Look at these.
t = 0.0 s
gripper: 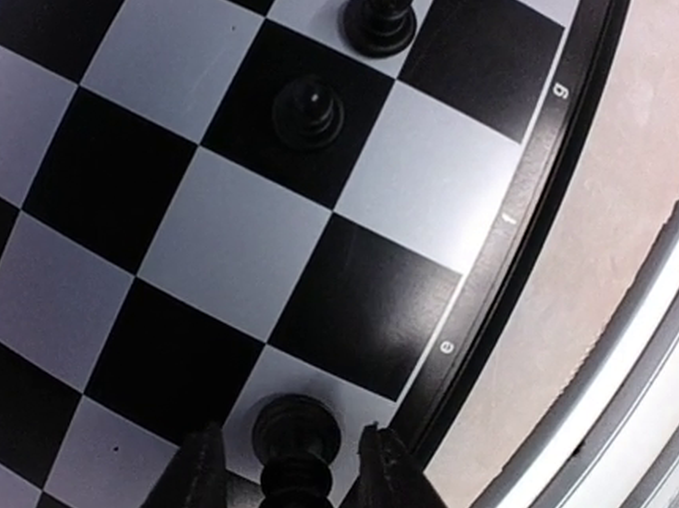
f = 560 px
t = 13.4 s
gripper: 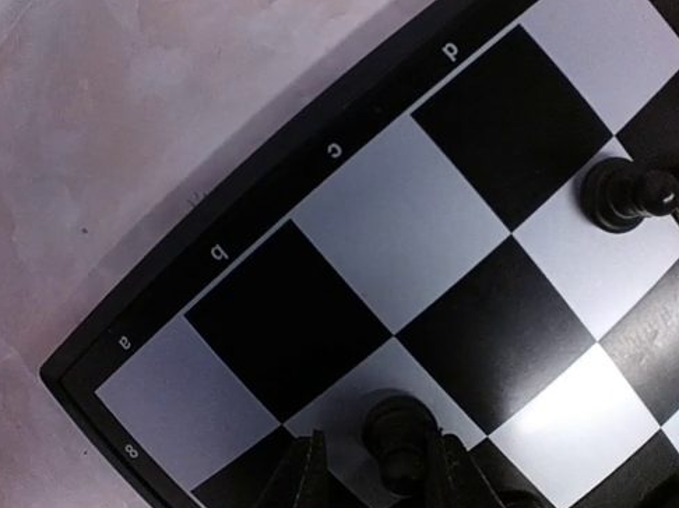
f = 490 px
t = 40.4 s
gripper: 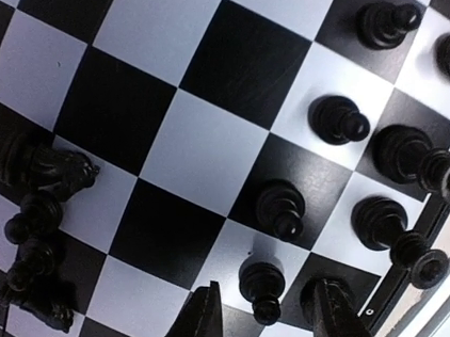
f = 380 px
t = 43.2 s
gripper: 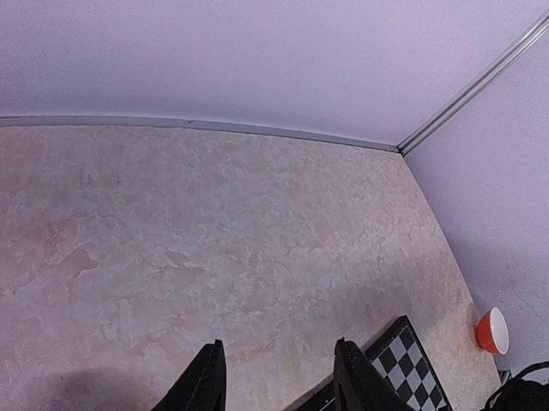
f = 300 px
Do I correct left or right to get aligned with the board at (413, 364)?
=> right
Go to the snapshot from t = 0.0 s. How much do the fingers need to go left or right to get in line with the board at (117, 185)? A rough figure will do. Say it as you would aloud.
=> four centimetres left
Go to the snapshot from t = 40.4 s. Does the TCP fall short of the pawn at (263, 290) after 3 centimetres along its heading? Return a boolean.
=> false
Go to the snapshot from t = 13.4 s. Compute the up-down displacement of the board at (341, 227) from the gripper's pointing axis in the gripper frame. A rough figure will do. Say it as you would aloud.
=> four centimetres up
